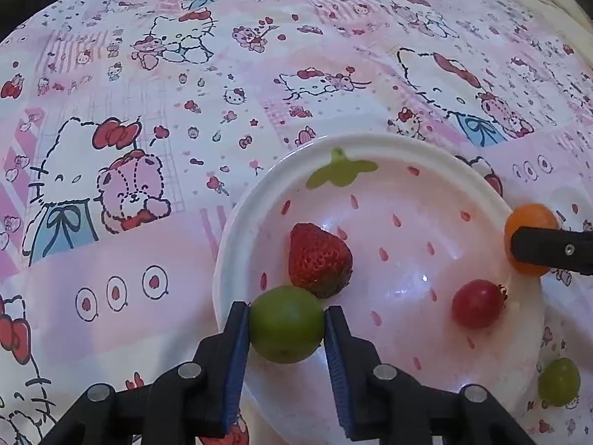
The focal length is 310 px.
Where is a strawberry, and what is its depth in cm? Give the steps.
Position in the image: (320, 259)
Opposite edges: (290, 247), (349, 278)
Size in the image = √((349 − 290)² + (278 − 247)²) = 67 px
Physical size ≈ 3.4 cm
Distance from the camera = focal length × physical size / size in the image = 310 × 3.4 / 67 = 15.7 cm
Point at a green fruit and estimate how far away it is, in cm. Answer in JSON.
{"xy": [287, 326], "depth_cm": 10.6}
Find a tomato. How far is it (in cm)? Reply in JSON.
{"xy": [477, 304], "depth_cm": 14.4}
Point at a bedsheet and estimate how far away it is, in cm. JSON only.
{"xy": [88, 171], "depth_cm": 17.2}
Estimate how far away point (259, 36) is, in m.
0.270
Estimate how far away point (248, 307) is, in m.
0.115
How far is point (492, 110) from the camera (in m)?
0.222
